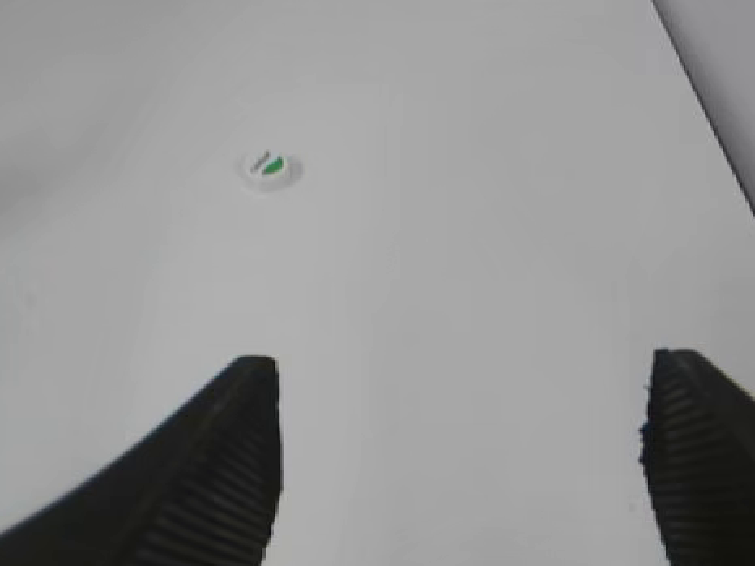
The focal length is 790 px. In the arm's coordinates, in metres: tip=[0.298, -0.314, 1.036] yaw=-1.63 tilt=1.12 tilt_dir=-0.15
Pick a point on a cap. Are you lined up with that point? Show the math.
Cap: at (274, 167)
Spot straight below the gripper: below the picture
Offset right in the picture ~ -0.072 m
Offset up in the picture ~ 0.327 m
Picture right, in the arm's axes = (cos(yaw), sin(yaw)) = (cos(-1.63), sin(-1.63)) = (-0.059, -0.998)
Picture up, in the arm's axes = (-sin(yaw), cos(yaw)) = (0.998, -0.059)
Move = offset right * picture right + offset up * picture up = -0.072 * (-0.059, -0.998) + 0.327 * (0.998, -0.059) = (0.331, 0.053) m
New position = tip + move = (0.298, -0.314) + (0.331, 0.053) = (0.629, -0.261) m
Length of the move = sqrt(0.331**2 + 0.053**2) = 0.335 m
Lined up (within 0.02 m)? 0.335 >= 0.02, so no
